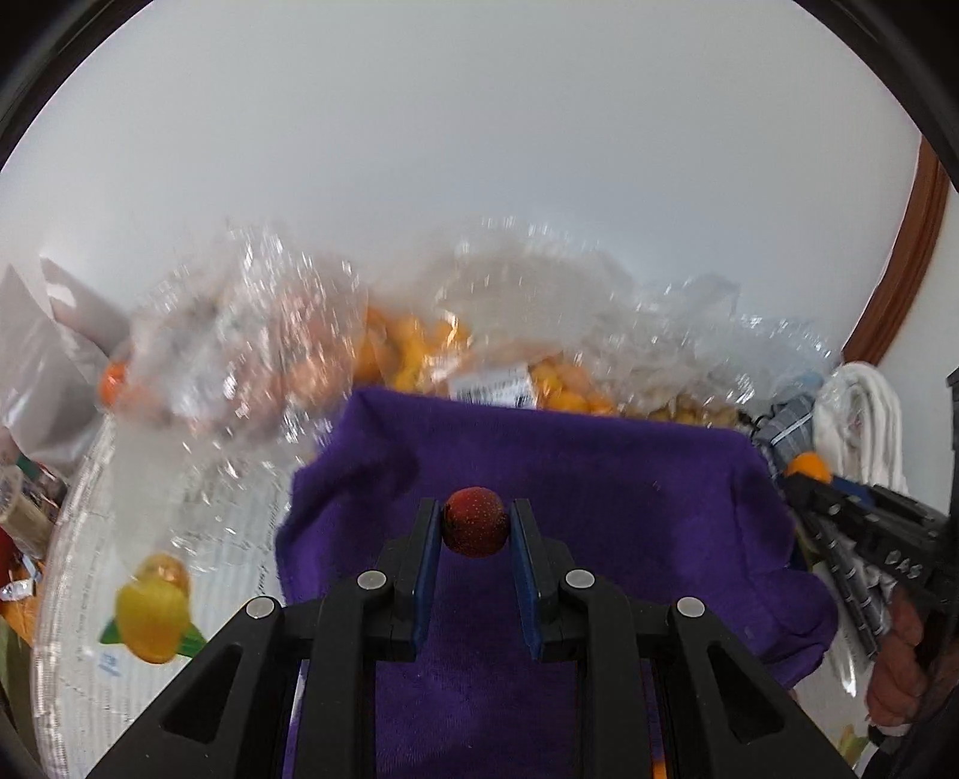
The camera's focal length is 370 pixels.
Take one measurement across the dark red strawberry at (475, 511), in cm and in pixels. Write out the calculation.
True size: about 2.4 cm
Endpoints: (475, 486), (475, 558)
Size in the image = 558 - 486 = 72 px
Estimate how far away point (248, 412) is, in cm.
19.0
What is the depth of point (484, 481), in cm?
22.4
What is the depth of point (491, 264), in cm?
23.3
